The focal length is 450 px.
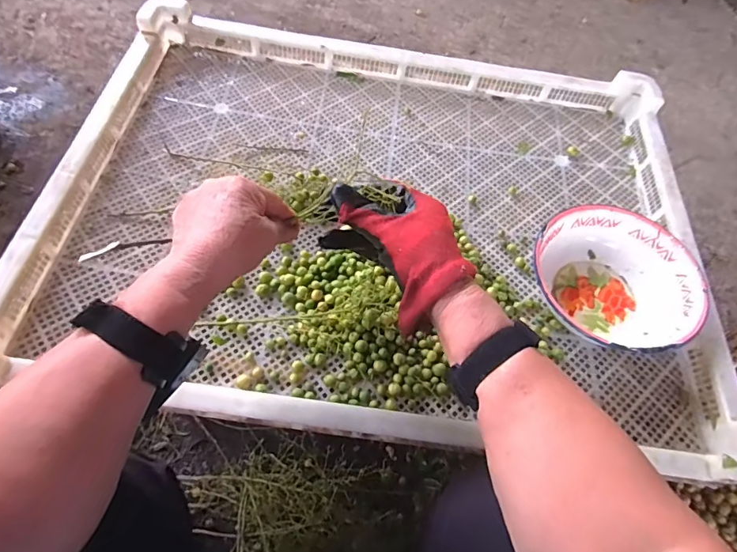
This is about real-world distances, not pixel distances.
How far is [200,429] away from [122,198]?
389mm

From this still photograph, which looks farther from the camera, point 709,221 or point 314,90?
point 709,221

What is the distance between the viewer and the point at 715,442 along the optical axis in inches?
18.43

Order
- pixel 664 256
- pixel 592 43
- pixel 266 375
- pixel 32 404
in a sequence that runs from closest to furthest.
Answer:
1. pixel 32 404
2. pixel 266 375
3. pixel 664 256
4. pixel 592 43

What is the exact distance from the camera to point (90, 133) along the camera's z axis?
561mm

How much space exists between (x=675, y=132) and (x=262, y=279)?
4.417 ft

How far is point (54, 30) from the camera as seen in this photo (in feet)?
4.007

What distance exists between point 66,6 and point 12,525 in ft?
5.080

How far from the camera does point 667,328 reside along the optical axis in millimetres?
528

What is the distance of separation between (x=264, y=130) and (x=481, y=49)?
933 mm

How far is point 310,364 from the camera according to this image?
0.495 meters

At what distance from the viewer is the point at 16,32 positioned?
1202 mm

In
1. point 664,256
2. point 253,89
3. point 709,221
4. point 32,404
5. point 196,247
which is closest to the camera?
point 32,404

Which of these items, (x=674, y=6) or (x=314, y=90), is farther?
(x=674, y=6)

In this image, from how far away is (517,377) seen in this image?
0.309 m

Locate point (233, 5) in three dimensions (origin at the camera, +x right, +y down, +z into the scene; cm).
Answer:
(-40.5, -80.8, 132.3)

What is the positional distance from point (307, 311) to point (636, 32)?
159.0 cm

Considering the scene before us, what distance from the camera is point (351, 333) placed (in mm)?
500

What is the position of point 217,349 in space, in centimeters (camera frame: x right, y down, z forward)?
(-16.6, 8.1, 48.9)

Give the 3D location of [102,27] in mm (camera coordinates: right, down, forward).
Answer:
(-744, -694, 1231)

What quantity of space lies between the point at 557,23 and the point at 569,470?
157.5cm

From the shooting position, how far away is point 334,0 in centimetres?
139.0

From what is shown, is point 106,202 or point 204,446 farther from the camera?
point 204,446
